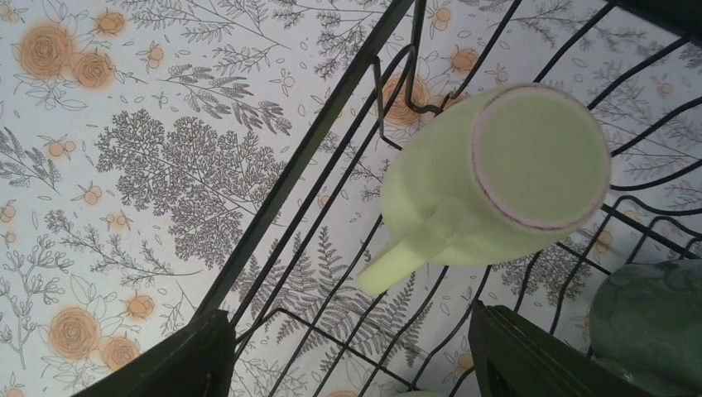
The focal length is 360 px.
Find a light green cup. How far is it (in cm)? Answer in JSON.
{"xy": [496, 181], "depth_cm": 12.7}
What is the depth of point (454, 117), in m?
0.143
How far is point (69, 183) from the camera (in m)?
0.273
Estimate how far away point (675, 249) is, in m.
0.252
